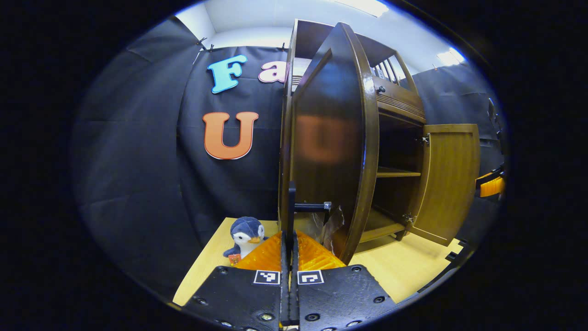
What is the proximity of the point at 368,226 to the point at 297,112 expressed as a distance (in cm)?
57.3

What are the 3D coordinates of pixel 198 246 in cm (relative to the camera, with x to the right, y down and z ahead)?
(-58.5, 56.3, 65.0)

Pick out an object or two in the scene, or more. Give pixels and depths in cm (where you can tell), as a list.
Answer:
- penguin plush [245, 234]: 32.1 cm
- thin black handle [291, 207]

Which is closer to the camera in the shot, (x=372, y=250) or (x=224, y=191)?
(x=372, y=250)

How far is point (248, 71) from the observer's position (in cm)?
69.9

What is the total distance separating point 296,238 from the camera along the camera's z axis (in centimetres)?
10.9

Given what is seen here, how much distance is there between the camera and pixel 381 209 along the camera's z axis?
64.4 cm

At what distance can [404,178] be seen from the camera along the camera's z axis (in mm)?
513

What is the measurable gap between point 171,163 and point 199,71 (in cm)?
66.5

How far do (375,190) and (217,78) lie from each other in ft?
3.94

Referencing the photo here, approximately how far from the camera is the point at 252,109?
73.5 centimetres

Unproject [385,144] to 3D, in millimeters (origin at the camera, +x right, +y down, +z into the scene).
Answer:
(481, -136, 646)

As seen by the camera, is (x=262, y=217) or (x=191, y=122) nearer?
(x=191, y=122)

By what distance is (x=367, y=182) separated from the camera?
0.10 m

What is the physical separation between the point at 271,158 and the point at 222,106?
17.46 inches

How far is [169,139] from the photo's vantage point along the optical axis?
0.52m

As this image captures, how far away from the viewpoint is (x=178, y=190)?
0.58m

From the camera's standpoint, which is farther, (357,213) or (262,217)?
(262,217)
